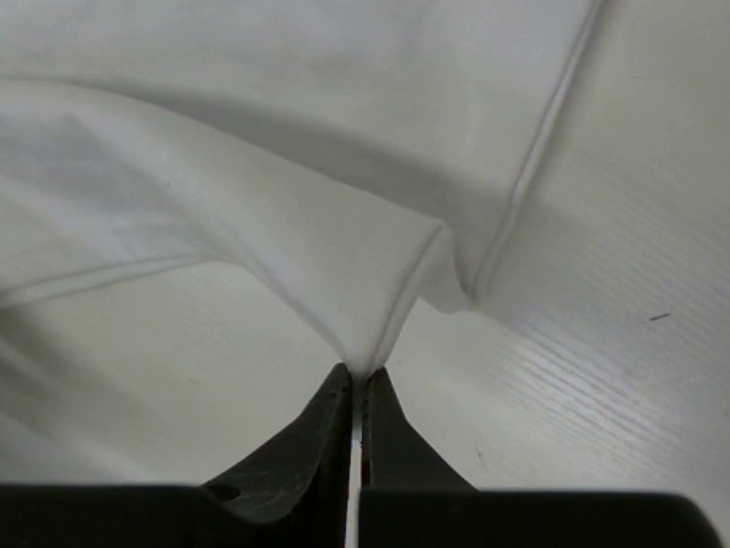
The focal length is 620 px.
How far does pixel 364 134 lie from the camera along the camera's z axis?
22.4 centimetres

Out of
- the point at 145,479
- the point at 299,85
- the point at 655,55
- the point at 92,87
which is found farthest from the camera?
the point at 145,479

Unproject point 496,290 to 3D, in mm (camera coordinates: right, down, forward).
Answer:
(50, 6, 236)

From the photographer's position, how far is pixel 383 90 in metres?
0.216

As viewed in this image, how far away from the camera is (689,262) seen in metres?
0.213

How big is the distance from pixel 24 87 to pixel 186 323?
0.114 metres

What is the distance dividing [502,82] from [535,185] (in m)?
0.037

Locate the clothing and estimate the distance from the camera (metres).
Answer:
[232, 115], 0.234 metres

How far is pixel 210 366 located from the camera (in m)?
0.286

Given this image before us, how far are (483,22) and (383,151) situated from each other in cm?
5.5

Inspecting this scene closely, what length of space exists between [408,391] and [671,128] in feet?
0.470

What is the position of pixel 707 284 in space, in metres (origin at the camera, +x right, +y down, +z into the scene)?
(0.122, 0.004, 0.215)

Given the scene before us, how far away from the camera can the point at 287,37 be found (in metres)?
0.216

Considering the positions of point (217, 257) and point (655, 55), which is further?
point (217, 257)

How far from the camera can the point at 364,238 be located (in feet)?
0.751

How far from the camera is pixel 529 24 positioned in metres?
0.197

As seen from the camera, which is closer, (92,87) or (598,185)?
(598,185)

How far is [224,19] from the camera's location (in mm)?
218
